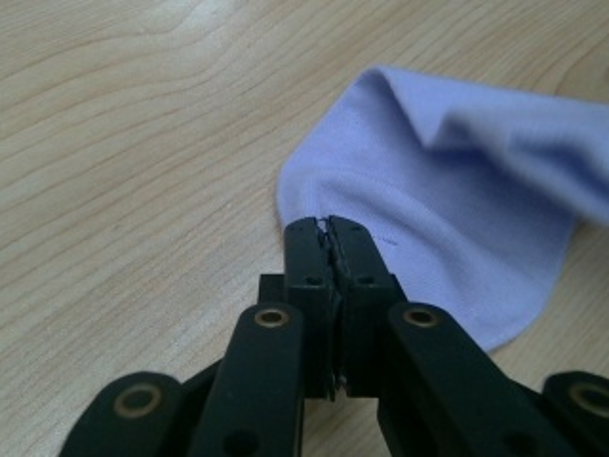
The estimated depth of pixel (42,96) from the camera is 5.2 in.
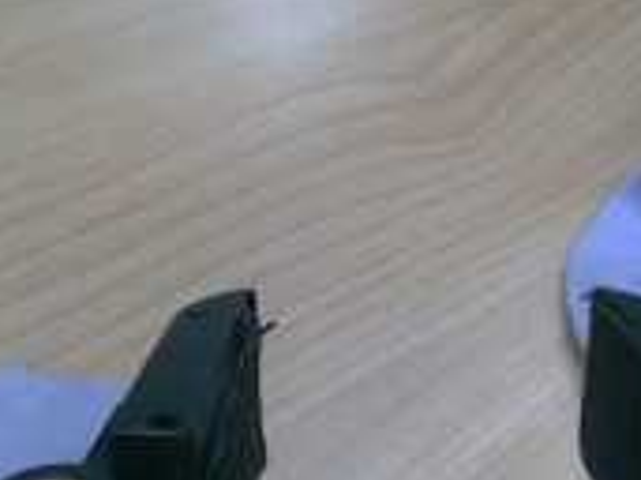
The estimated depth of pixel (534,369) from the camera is 7.2 in.
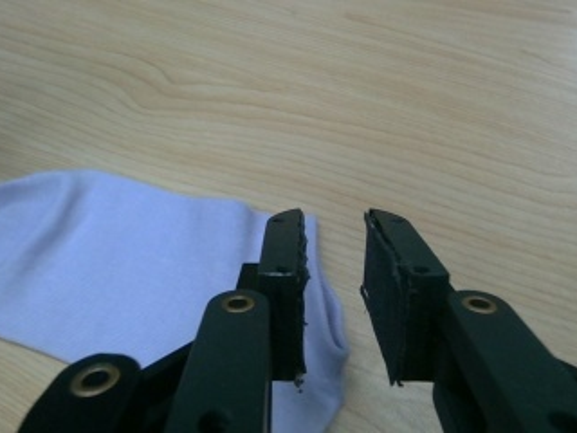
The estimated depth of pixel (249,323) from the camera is 2.5 in.
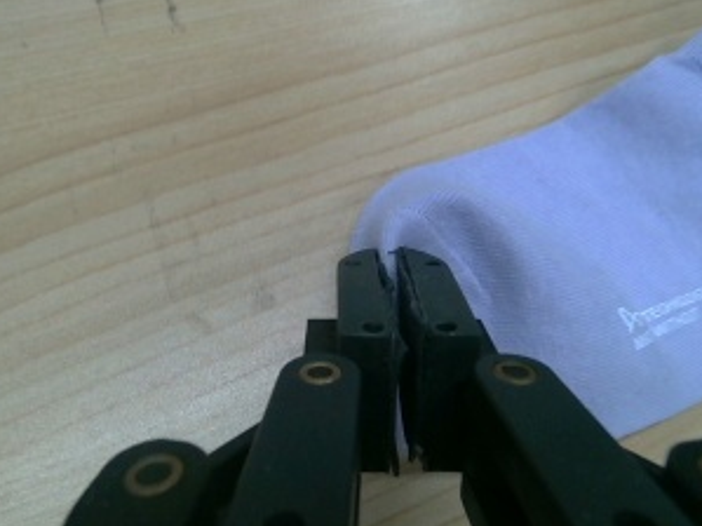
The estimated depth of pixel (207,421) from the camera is 4.5 in.
